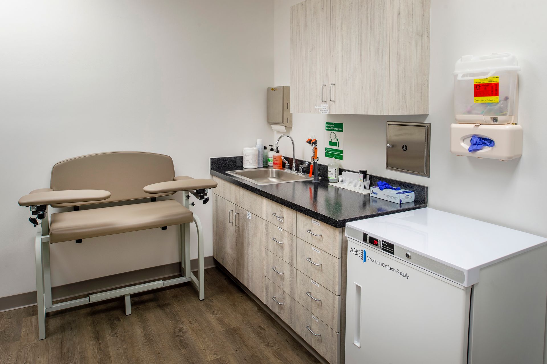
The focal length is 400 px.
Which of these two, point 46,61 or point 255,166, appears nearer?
point 46,61

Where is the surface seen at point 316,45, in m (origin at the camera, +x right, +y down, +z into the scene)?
(0.28, -0.89, 2.58)

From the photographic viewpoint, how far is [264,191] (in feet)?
8.68

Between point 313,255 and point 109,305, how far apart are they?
1.71m

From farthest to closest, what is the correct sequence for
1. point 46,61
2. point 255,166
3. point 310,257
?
point 255,166 > point 46,61 > point 310,257

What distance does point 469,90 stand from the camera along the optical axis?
73.6 inches

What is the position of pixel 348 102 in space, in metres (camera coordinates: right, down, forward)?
(0.44, -0.47, 2.34)

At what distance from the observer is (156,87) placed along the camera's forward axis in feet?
10.5

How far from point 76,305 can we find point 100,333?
0.86ft

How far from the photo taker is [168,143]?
3.31 meters

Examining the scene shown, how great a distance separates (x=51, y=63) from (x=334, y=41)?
1995 mm

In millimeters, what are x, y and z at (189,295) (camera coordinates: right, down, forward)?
(-657, 889, 3109)

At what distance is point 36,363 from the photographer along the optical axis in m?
2.29

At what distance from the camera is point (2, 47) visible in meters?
2.67

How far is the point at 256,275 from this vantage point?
2.89 metres

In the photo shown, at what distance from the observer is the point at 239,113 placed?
11.9 ft

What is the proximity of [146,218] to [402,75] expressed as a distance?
72.2 inches

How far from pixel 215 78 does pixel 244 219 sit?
1.30 m

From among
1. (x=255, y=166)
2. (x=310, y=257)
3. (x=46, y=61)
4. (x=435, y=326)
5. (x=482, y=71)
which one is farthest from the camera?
(x=255, y=166)

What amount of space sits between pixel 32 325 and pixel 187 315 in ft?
3.37

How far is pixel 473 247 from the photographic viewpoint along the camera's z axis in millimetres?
1592

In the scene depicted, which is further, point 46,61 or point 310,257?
point 46,61

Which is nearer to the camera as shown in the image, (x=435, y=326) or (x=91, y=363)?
(x=435, y=326)
